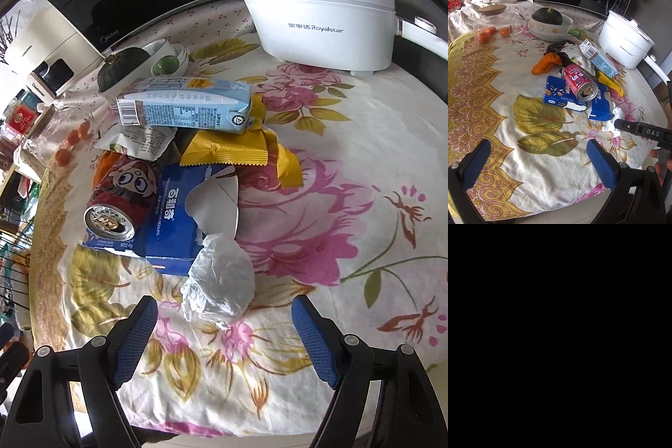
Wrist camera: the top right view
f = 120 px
Find the distance between the torn blue box at (563, 96) and the camera. about 23.2 cm
Hey, which is nearer the camera, the spot at (632, 105) or the bench at (470, 102)? the bench at (470, 102)
I'd like to know which is nearer the camera: the spot at (564, 28) or the spot at (564, 74). the spot at (564, 74)
distance from the spot at (471, 79) to the torn blue box at (563, 96)? about 21.5 cm
Camera-to-spot at (590, 163) range? about 20.9 cm
